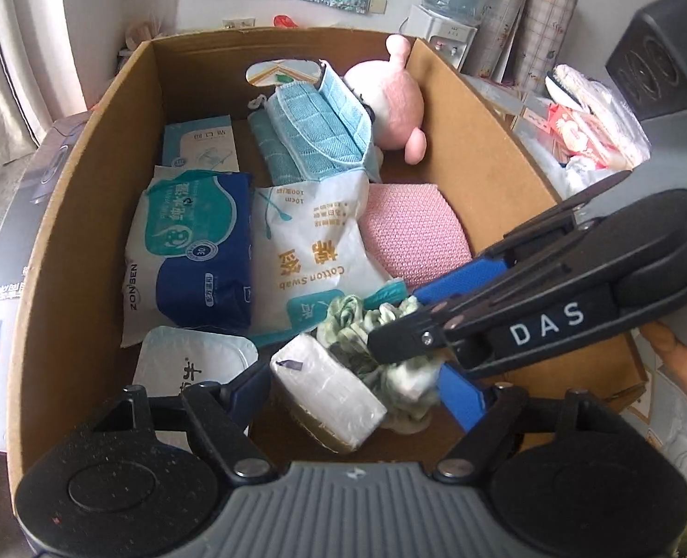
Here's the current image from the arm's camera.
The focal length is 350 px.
### Depth-wise, which is further back, the cardboard box near (96, 165) or the spot at pixel (290, 138)?
the spot at pixel (290, 138)

### Checking: how far is the tissue pack near (326, 394) from my camera right now? (Unit: meters) Roughly is fine.
0.12 metres

### Of the spot at pixel (258, 266) and the spot at pixel (507, 426), which one is farther from the camera?
the spot at pixel (258, 266)

### At what distance from the camera does the spot at pixel (144, 32) appear? (Unit: meters) Roughly is fine.
1.12 metres

### what is distance between the cardboard box near (96, 165) and the spot at pixel (144, 32)
(Unit: meters) Roughly is fine.
1.66 metres

### Which of the spot at pixel (297, 360) or the spot at pixel (448, 540) is the shorter distance from the camera?
the spot at pixel (448, 540)

